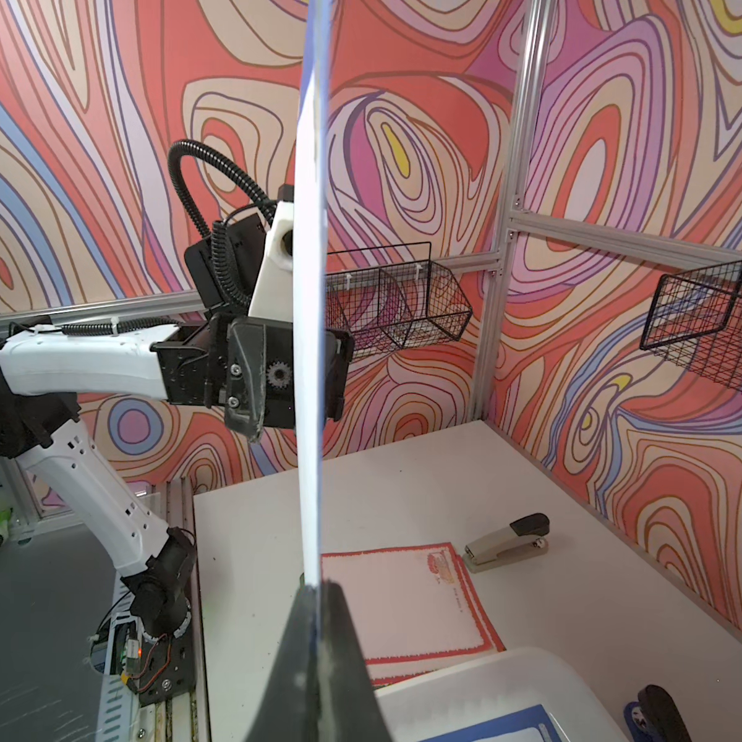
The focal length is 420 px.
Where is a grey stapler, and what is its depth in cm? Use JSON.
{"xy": [510, 545], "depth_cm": 68.8}
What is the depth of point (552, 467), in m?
0.91
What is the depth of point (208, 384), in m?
0.38
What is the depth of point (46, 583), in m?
0.68
